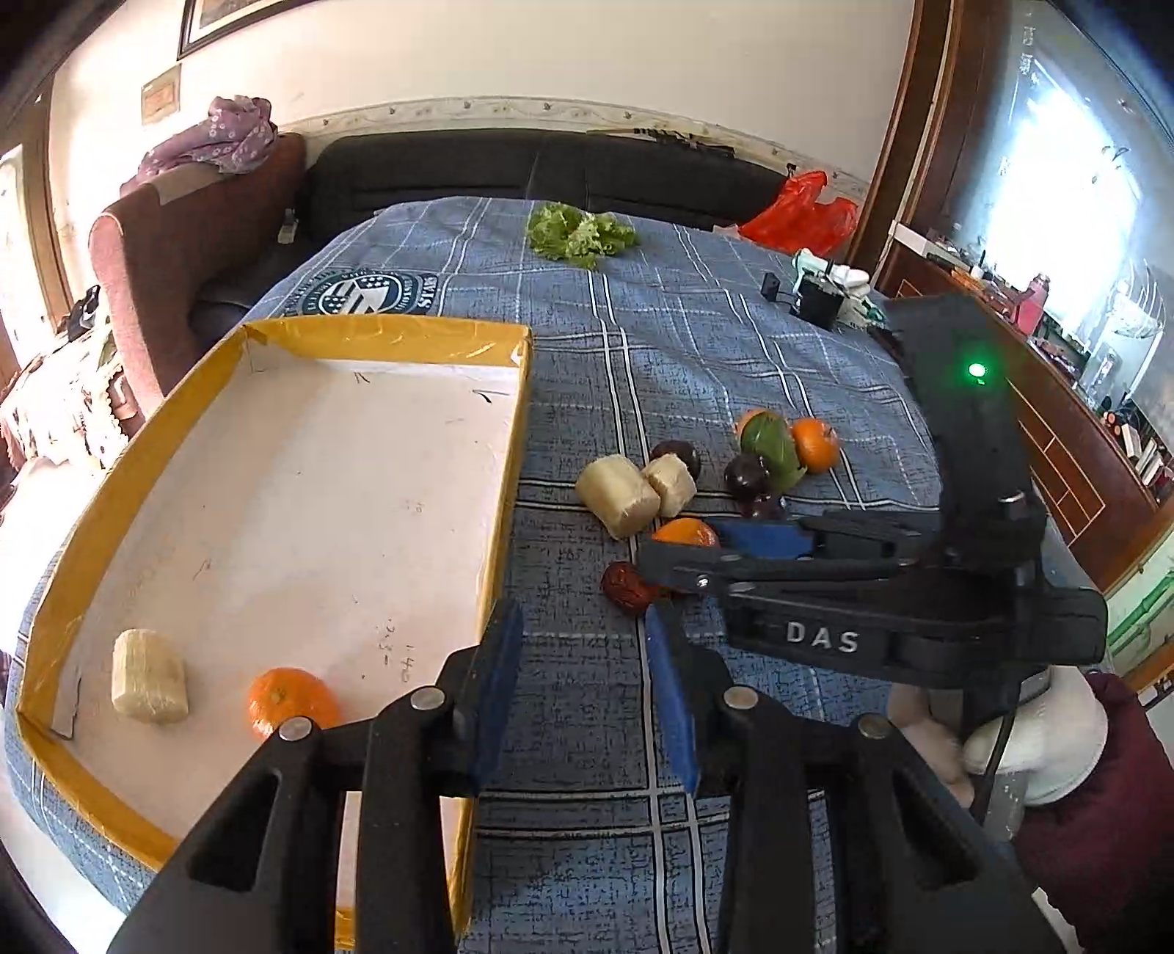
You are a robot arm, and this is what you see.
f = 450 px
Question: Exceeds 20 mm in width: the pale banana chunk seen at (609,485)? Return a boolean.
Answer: True

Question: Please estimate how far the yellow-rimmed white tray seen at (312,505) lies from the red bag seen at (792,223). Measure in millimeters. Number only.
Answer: 1311

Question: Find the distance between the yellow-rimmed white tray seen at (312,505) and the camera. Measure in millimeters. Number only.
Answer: 203

